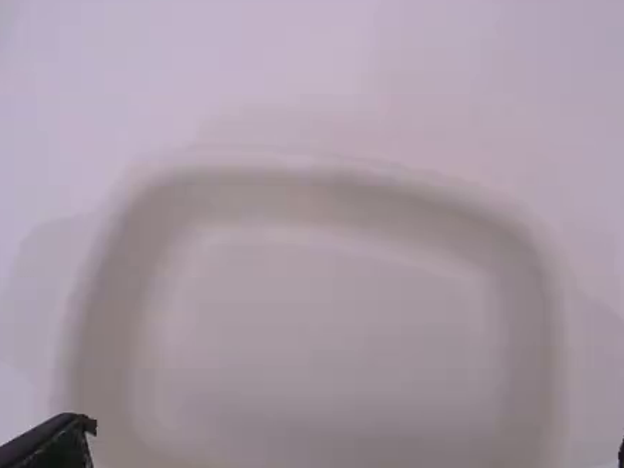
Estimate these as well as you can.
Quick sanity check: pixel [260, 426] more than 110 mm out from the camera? Yes.
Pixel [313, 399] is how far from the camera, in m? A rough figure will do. Somewhere near 0.24 m.
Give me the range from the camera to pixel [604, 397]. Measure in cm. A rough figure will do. Depth: 23 cm.
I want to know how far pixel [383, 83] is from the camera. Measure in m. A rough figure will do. 0.29 m from the camera.
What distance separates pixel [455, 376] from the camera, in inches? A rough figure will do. Pixel [455, 376] sits about 9 in away.
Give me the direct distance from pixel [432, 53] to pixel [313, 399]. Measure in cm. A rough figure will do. They're about 19 cm apart.
